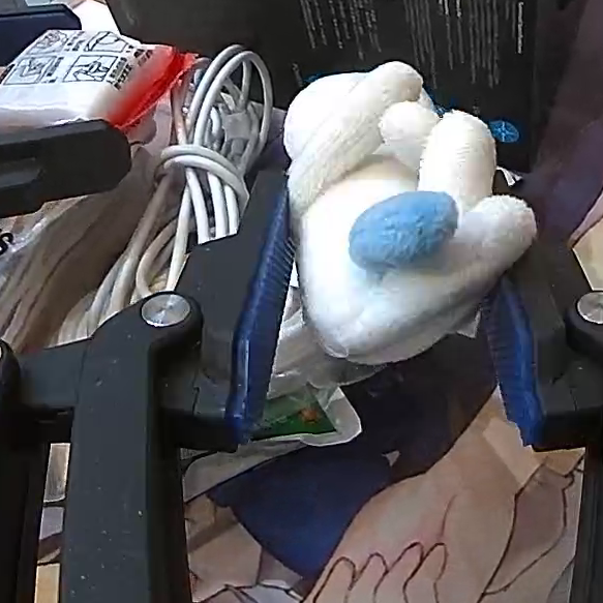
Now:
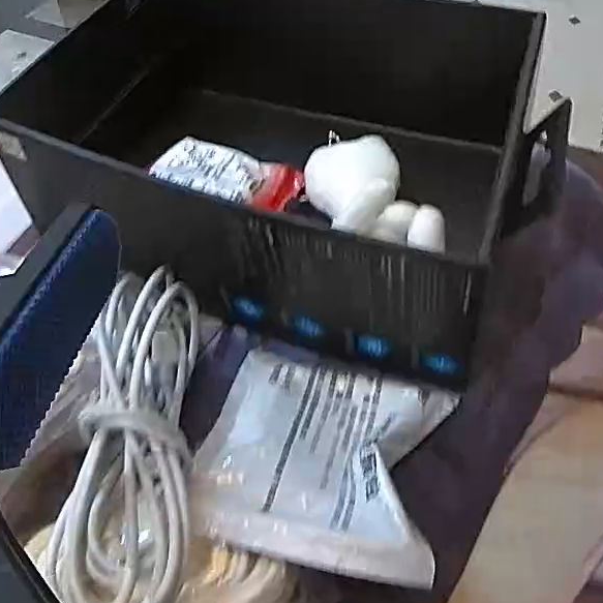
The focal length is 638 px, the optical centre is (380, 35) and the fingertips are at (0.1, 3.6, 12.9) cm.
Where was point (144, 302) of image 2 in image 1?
[216, 65]
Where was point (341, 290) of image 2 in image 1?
[404, 41]
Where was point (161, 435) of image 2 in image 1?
[220, 172]
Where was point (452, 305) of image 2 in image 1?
[505, 41]
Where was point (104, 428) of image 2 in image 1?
[169, 169]
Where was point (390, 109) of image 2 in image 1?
out of view
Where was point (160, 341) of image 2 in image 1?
[233, 116]
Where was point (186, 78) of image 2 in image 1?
out of view
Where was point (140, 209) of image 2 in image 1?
out of view
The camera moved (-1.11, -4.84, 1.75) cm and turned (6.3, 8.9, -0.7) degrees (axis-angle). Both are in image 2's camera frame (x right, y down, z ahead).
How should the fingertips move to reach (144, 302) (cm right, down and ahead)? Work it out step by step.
Match in image 1: (216, 65)
Lens distortion: too large to triangulate
Depth ≈ 17.6 cm
Right of the camera ≈ -7.4 cm
Down from the camera ≈ 8.3 cm
From the fingertips = (right, down, depth) - fingertips = (-7.4, 8.3, 17.6) - (0.1, 3.6, 12.9) = (-7.5, 4.7, 4.7) cm
Would the fingertips close on that exact spot? no
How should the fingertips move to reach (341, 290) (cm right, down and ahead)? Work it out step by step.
Match in image 1: (404, 41)
Lens distortion: too large to triangulate
Depth ≈ 16.3 cm
Right of the camera ≈ -1.1 cm
Down from the camera ≈ 6.9 cm
From the fingertips = (right, down, depth) - fingertips = (-1.1, 6.9, 16.3) - (0.1, 3.6, 12.9) = (-1.2, 3.3, 3.4) cm
Would the fingertips close on that exact spot? no
